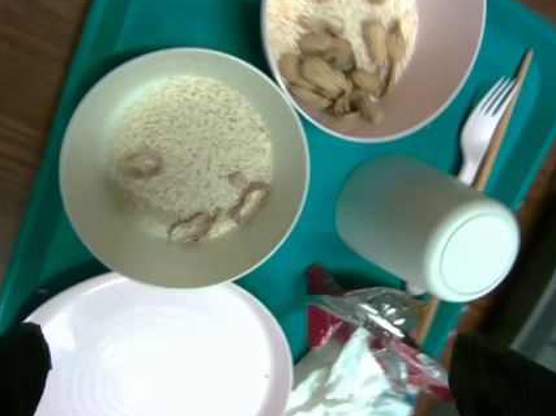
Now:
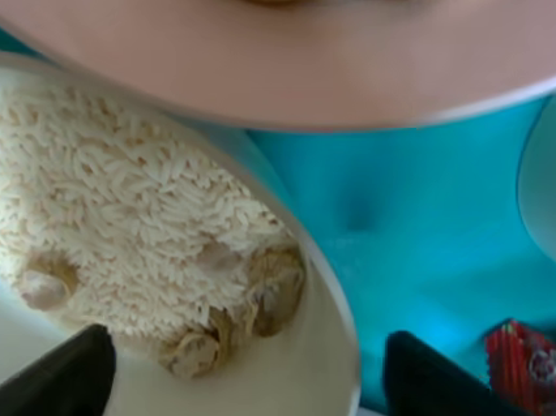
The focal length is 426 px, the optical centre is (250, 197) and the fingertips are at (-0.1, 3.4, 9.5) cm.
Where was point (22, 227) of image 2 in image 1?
[149, 134]
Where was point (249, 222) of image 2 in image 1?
[257, 168]
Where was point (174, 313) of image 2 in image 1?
[198, 202]
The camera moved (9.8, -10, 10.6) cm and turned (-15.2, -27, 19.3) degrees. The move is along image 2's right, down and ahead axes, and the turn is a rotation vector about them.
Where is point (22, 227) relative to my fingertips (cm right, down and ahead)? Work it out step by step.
In image 1: (149, 134)
Lens distortion: small
Corrected for the turn = (149, 134) rotated by (15.2, 27, -19.3) degrees = (314, 18)
Disparity in x = 314 − 22 = 292 px
Pixels from centre = 314 − 250 = 64 px
Depth = (focal length × move right − pixels from centre × move ahead) ÷ disparity = (426 × 9.8 − 64 × 10.6) ÷ 292 = (4174.8 − 678.4) ÷ 292 = 3496.4 ÷ 292 = 12.0 cm
Right of the camera = (x − centre x) × depth ÷ focal length = (22 − 250) × 12.0 ÷ 426 = -6.4 cm
Down from the camera = (y − centre y) × depth ÷ focal length = (227 − 197) × 12.0 ÷ 426 = 0.8 cm
Offset = (right, down, depth) − fingertips = (-6.4, 0.8, 12.0) − (-0.1, 3.4, 9.5) = (-6.3, -2.6, 2.5) cm
Would closing now pinch that exact spot? no
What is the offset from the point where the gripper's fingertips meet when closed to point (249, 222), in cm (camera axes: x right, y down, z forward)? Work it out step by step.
In image 1: (257, 168)
Lens distortion: small
Corrected for the turn = (257, 168) rotated by (15.2, 27, -19.3) degrees = (445, -1)
Disparity in y = -1 − 222 = -223 px
Pixels from centre = -1 − 197 = -198 px
Depth = (focal length × move down − pixels from centre × move ahead) ÷ disparity = (426 × (-10) − (-198) × 10.6) ÷ (-223) = (-4260 − (-2098.8)) ÷ (-223) = -2161.2 ÷ (-223) = 9.7 cm
Right of the camera = (x − centre x) × depth ÷ focal length = (249 − 250) × 9.7 ÷ 426 = 0.0 cm
Down from the camera = (y − centre y) × depth ÷ focal length = (222 − 197) × 9.7 ÷ 426 = 0.6 cm
Offset = (right, down, depth) − fingertips = (0.0, 0.6, 9.7) − (-0.1, 3.4, 9.5) = (0.1, -2.8, 0.2) cm
Would closing now pinch that exact spot? no
